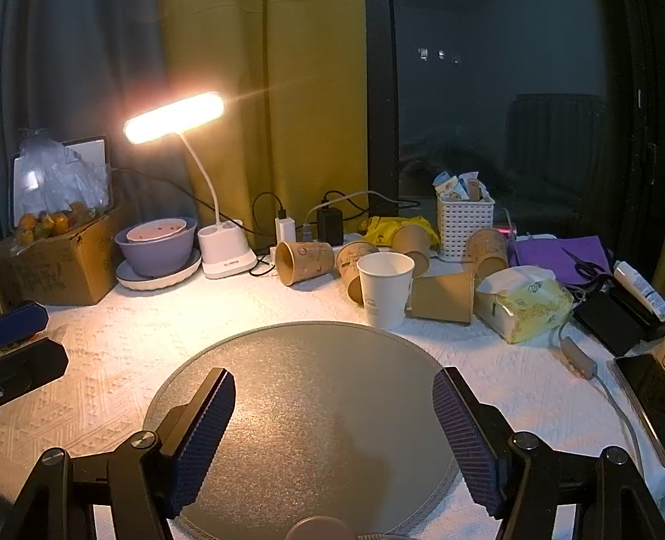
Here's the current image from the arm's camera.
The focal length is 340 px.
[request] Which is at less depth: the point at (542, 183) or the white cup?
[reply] white cup
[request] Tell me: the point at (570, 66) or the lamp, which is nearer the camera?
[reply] lamp
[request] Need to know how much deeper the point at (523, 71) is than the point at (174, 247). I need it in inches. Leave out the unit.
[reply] 4.1
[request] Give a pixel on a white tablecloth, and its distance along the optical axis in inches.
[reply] (106, 356), 14.7 inches
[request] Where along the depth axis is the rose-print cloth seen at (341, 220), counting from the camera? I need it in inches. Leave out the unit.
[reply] Rose-print cloth not visible.
